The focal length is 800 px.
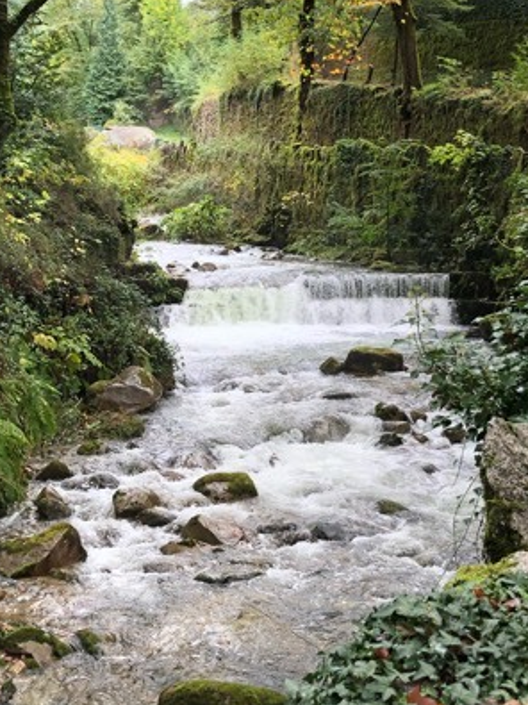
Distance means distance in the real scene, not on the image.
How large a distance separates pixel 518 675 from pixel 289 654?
2864mm

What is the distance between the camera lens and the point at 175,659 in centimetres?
528

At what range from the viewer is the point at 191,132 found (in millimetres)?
27500

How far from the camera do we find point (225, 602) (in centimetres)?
594

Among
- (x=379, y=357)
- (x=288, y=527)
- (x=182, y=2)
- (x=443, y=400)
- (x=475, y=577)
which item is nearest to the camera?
(x=475, y=577)

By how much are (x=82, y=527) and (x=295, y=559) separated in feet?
5.80

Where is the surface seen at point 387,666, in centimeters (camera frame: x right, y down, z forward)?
(39, 94, 270)

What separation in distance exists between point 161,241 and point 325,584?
1810 cm

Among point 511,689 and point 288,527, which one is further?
point 288,527

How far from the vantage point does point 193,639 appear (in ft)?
18.0

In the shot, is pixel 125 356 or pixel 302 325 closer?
pixel 125 356

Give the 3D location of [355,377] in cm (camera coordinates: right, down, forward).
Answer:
(132, 29, 1173)

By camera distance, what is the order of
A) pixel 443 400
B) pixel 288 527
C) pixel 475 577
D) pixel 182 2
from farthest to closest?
pixel 182 2, pixel 288 527, pixel 443 400, pixel 475 577

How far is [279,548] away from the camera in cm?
679

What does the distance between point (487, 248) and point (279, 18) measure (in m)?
9.03

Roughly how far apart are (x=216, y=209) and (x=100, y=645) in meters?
18.9

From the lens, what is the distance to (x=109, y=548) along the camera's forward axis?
669cm

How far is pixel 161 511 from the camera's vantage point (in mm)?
7258

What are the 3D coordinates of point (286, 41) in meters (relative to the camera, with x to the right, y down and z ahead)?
(0.61, -8.46, 20.64)

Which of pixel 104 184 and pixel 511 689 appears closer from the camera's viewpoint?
pixel 511 689

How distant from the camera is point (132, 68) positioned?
39651mm

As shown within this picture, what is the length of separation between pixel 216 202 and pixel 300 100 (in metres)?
4.43

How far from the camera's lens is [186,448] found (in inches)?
355
